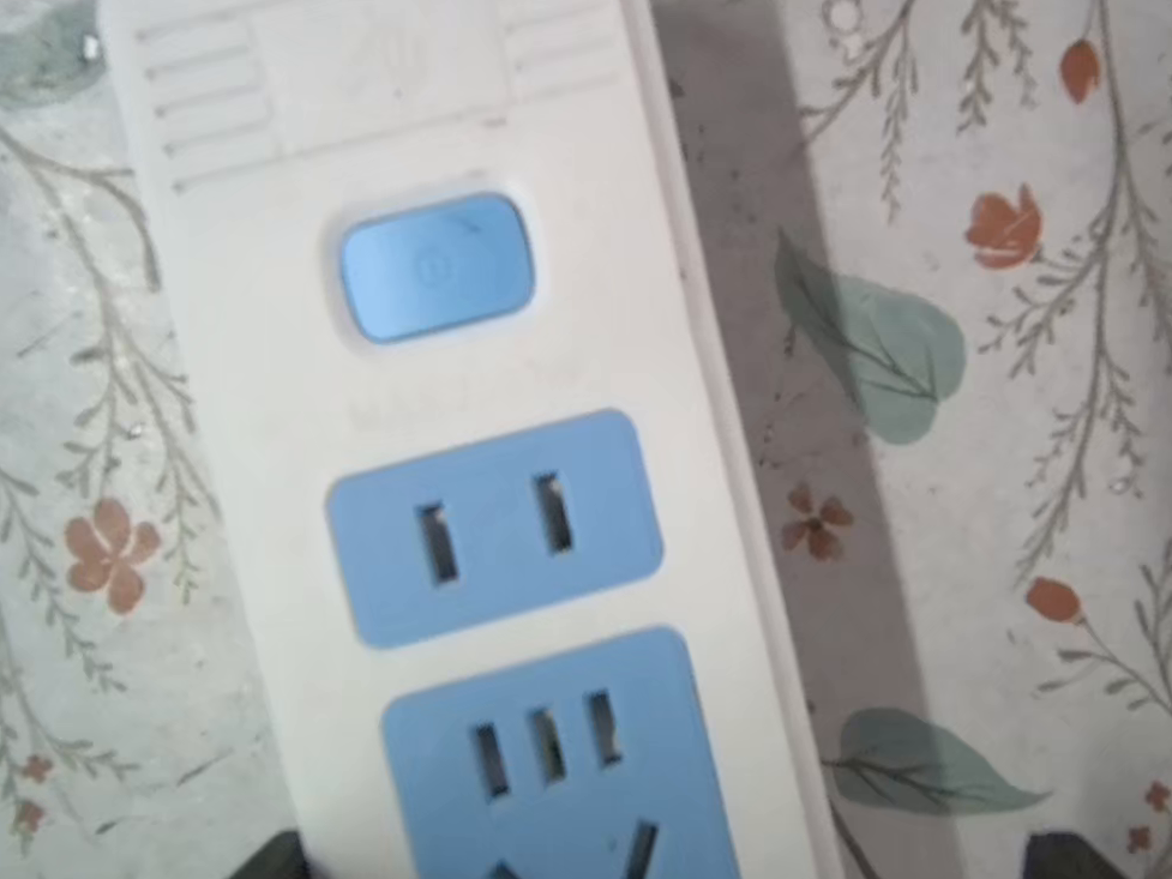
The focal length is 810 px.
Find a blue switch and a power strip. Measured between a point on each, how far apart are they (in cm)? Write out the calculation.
Blue switch: pixel (436, 268), depth ≈ 8.5 cm
Power strip: pixel (395, 107), depth ≈ 8.5 cm
Offset across the image ≈ 1.6 cm
Depth offset = 8.5 − 8.5 = 0.0 cm
Distance = √(offset across the image² + depth offset²) = √(1.6² + 0.0²) = 1.6 cm
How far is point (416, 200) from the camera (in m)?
0.085
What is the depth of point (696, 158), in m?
0.121
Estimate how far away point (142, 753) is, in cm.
12.2
